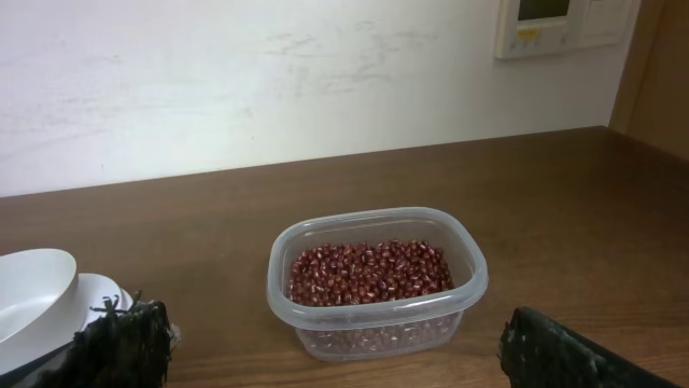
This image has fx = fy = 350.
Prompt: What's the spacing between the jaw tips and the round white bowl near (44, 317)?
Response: approx. 24.4cm

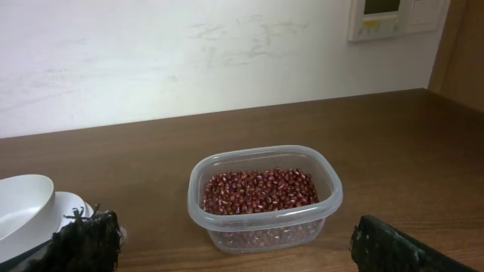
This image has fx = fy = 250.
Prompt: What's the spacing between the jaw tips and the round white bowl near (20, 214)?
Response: approx. 33.8cm

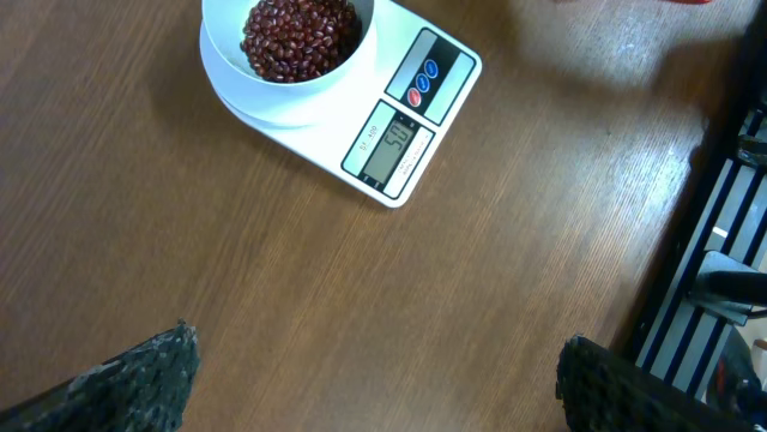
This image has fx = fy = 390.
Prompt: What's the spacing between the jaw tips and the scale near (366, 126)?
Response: approx. 25.4cm

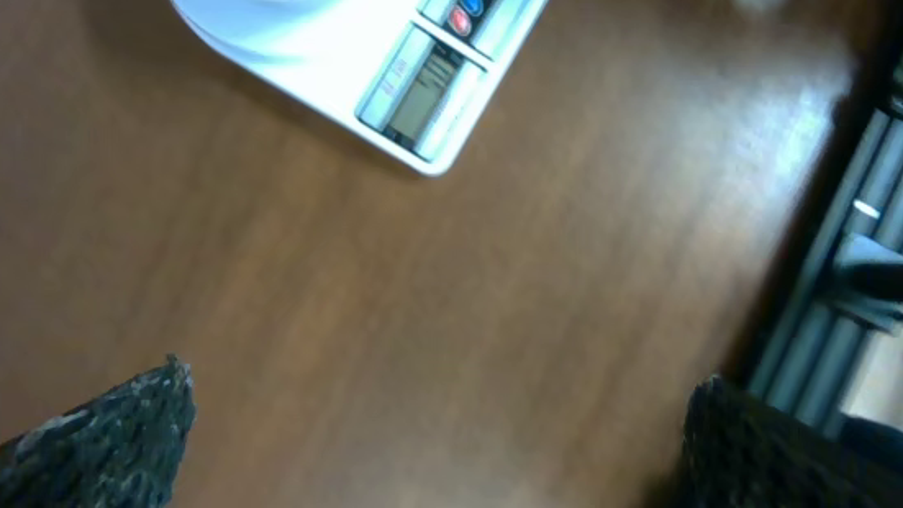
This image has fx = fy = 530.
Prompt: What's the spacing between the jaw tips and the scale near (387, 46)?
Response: approx. 26.0cm

